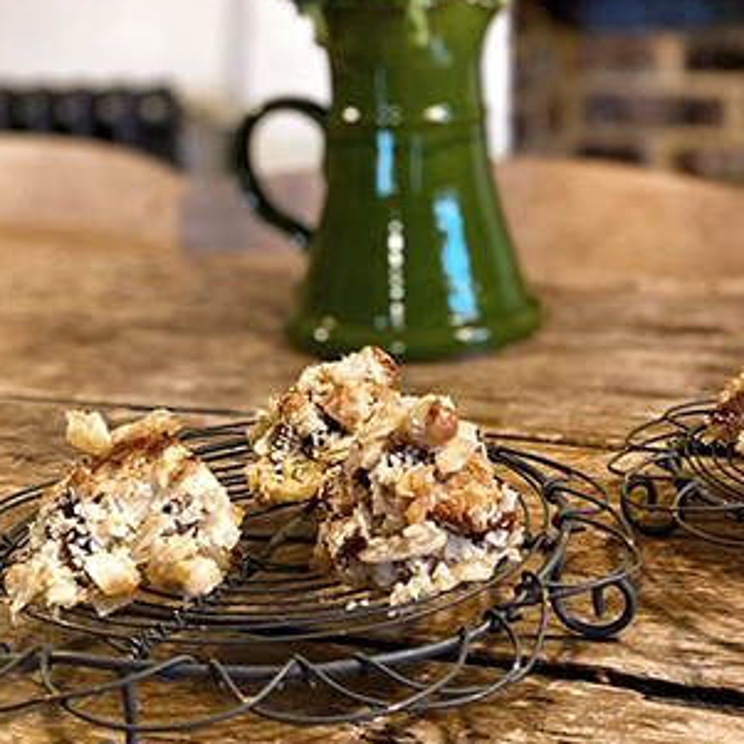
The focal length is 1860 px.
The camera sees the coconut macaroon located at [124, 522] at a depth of 0.663 meters.
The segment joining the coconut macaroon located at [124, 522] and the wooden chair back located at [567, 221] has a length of 0.744 meters.
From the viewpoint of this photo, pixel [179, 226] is 1.530 meters away.
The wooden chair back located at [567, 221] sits 1.388 meters from the camera.
